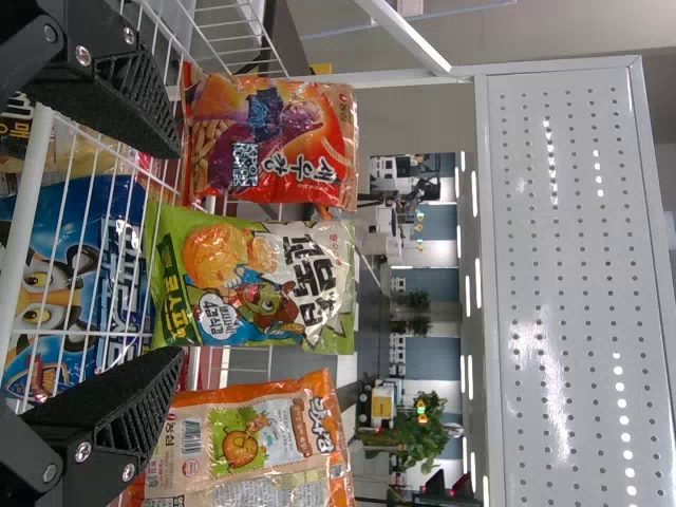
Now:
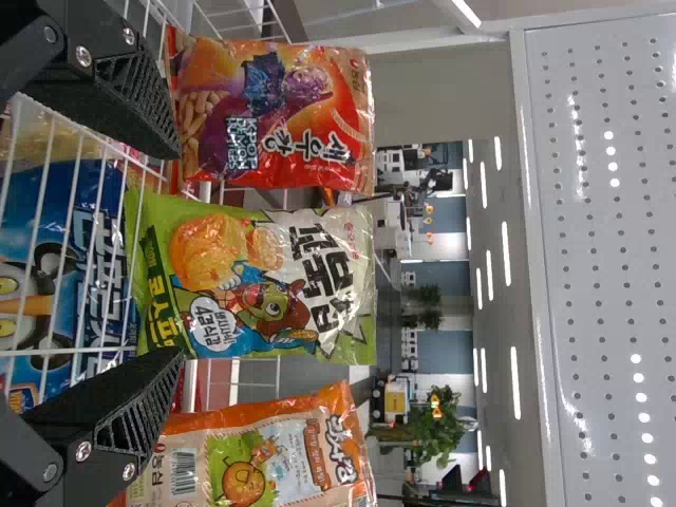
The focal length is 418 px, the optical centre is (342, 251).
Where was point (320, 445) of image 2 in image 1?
[304, 420]
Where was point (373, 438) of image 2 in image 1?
[358, 442]
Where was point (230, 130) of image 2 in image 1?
[235, 153]
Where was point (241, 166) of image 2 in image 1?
[243, 183]
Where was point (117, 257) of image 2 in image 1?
[139, 258]
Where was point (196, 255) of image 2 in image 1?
[205, 258]
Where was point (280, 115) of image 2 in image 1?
[278, 141]
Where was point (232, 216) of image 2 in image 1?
[236, 226]
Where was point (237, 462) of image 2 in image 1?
[234, 430]
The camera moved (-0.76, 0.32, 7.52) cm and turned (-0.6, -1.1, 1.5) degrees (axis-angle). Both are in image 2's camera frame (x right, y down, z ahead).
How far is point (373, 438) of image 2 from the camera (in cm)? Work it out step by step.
In image 1: (358, 442)
Lens distortion: small
Corrected for the turn = (358, 442) rotated by (0.6, 1.1, -1.5) degrees = (371, 436)
Disparity in x = 371 - 373 = -2 px, too small to triangulate
Depth ~ 626.4 cm
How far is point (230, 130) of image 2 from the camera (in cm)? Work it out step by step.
In image 1: (235, 153)
Lens distortion: small
Corrected for the turn = (235, 153) rotated by (0.6, 1.1, -1.5) degrees = (241, 152)
Disparity in y = 152 - 130 = 22 px
Pixels from centre = 152 - 251 = -99 px
Depth = (focal length * move down - pixels from centre * move ahead) / disparity = (418 * 0.32 - (-99) * 7.52) / 22 = (133.76 - (-744.48)) / 22 = 878.24 / 22 = 39.9 cm
